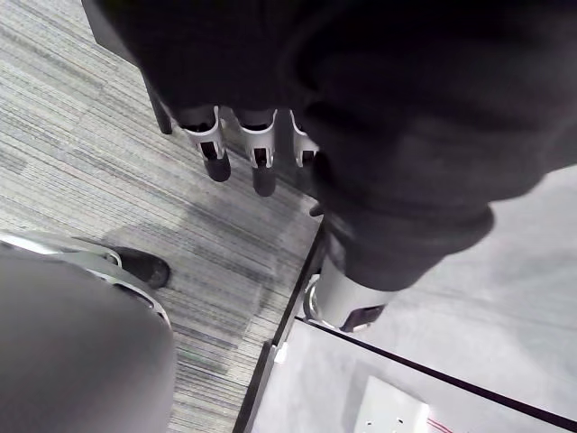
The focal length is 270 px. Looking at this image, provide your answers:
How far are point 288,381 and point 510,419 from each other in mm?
400

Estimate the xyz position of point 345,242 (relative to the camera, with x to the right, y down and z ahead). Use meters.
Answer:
(0.016, 0.005, 0.085)

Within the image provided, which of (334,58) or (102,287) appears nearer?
(334,58)

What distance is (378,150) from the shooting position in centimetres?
6.0

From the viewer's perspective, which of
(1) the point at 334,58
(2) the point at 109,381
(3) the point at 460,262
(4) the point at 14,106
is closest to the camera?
(1) the point at 334,58

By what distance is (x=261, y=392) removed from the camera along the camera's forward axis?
0.609 meters

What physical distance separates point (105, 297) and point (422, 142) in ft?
0.584

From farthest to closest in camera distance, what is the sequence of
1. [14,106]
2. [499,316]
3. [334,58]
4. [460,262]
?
[14,106] > [460,262] > [499,316] > [334,58]

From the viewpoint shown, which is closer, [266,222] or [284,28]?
[284,28]

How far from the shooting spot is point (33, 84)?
0.516 metres

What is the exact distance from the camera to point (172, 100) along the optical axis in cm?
9.5

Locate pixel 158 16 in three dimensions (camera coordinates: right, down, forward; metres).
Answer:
(-0.033, -0.050, 0.065)

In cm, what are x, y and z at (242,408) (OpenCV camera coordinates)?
(-12.0, 41.2, 61.4)

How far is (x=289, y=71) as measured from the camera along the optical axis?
72 mm

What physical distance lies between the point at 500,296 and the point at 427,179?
0.267 m

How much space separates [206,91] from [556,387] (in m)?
0.293

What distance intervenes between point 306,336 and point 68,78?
698 mm

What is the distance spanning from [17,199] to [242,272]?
0.441 metres

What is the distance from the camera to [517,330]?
233 mm

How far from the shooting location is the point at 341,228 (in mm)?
82

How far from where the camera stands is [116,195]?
1.817 ft

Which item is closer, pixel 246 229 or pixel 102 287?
pixel 102 287

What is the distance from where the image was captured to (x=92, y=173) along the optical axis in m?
0.541
